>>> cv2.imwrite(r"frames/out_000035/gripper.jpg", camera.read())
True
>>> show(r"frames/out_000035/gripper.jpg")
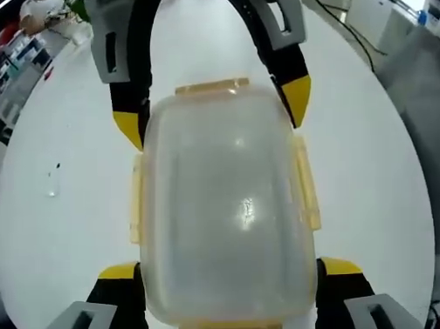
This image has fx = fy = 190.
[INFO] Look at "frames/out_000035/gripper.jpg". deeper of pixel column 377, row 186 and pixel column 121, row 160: Pixel column 121, row 160
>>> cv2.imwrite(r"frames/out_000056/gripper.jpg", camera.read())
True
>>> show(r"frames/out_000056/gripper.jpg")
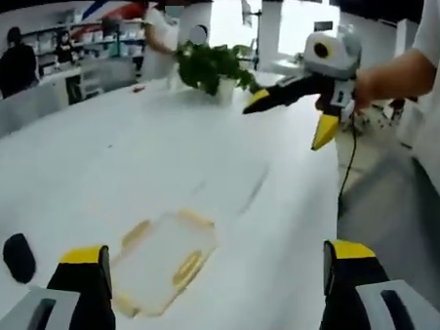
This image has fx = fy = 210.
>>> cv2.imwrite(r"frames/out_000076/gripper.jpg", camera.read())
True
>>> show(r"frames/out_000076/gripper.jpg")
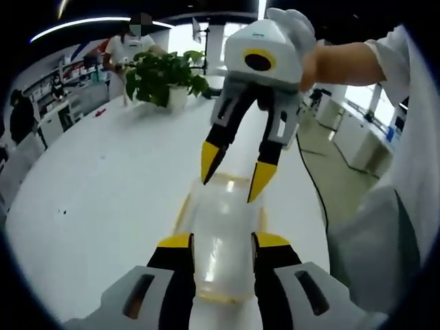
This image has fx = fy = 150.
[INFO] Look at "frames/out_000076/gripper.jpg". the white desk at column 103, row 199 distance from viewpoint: 23.6 cm
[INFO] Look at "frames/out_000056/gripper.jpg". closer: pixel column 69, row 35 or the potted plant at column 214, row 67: The potted plant at column 214, row 67
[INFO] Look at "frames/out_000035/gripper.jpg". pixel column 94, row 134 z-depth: 24.3 cm
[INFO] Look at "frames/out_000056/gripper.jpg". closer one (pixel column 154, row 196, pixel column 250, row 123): Pixel column 154, row 196
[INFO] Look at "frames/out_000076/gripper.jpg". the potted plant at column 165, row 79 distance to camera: 44.9 cm
